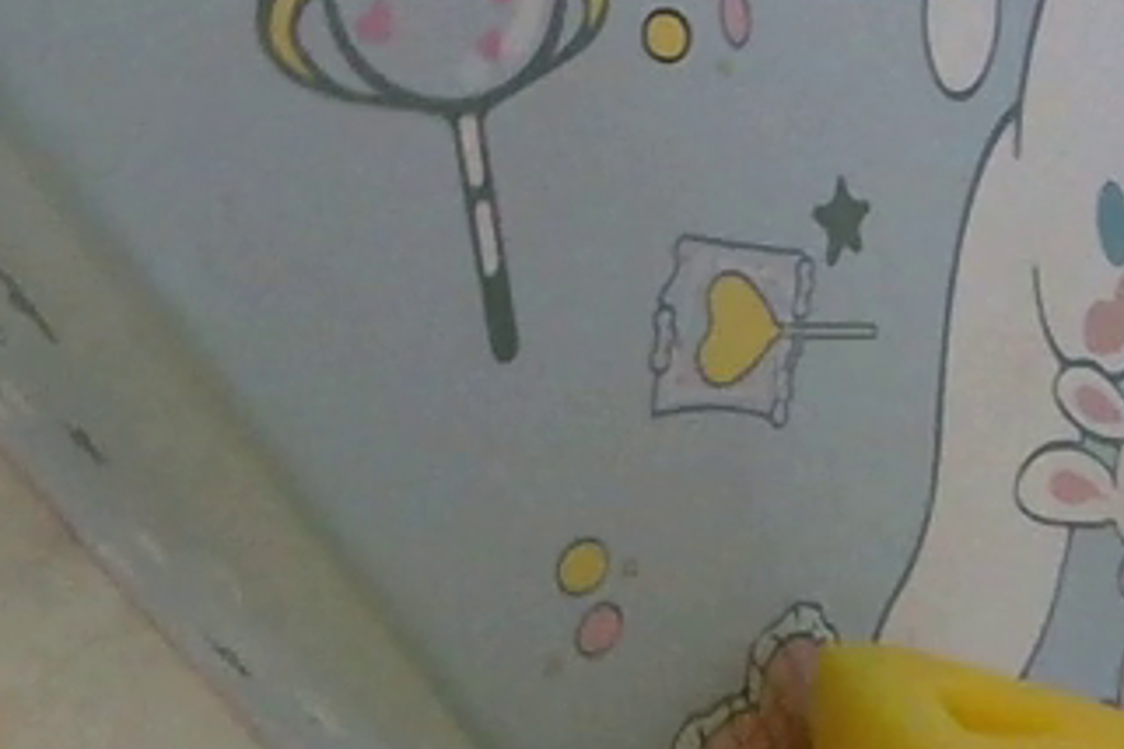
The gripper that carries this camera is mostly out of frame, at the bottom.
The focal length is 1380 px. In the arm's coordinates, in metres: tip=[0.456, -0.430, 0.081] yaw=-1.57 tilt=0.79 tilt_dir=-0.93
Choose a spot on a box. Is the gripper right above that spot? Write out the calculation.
Box: at (681, 61)
Spot straight below the gripper: (391, 724)
Error right in the image ≈ 0.006 m
Error up in the image ≈ 0.043 m
Image right, in the arm's axes = (cos(yaw), sin(yaw)) = (cos(-1.57), sin(-1.57)) = (0.001, -1.000)
Image up, in the arm's axes = (-sin(yaw), cos(yaw)) = (1.000, 0.001)
Move = error right × image right + error up × image up = 0.006 × (0.001, -1.000) + 0.043 × (1.000, 0.001) = (0.043, -0.006) m
Goal = tip + move = (0.456, -0.430) + (0.043, -0.006) = (0.499, -0.436) m
Length of the move = √(0.043² + (-0.006)²) = 0.043 m
Lined up (within 0.02 m)? 0.043 ≥ 0.02, so no
